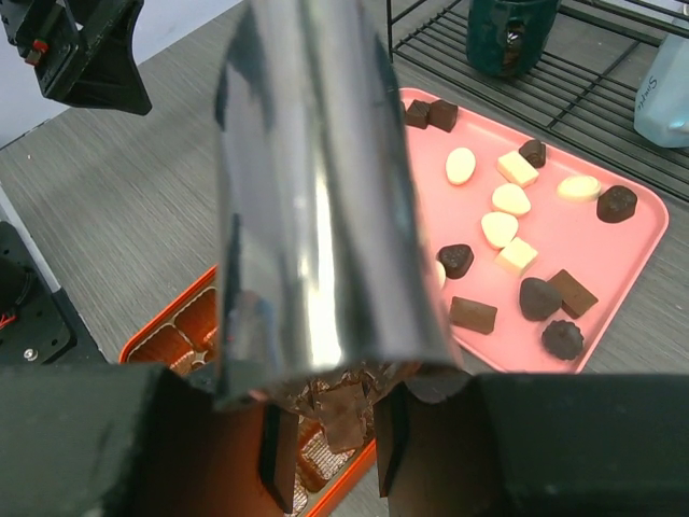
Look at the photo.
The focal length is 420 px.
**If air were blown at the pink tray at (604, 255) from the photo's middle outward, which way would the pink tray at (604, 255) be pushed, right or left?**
right

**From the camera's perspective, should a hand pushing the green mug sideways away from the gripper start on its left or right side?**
left

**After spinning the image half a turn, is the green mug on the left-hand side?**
yes

